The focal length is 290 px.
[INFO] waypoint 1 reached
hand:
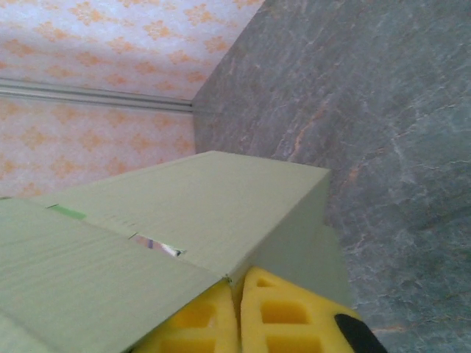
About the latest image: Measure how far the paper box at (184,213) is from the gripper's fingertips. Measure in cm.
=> 3.6
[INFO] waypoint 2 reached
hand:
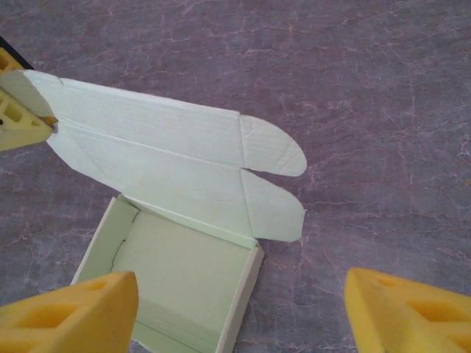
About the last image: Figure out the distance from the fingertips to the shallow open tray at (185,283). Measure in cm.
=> 20.2
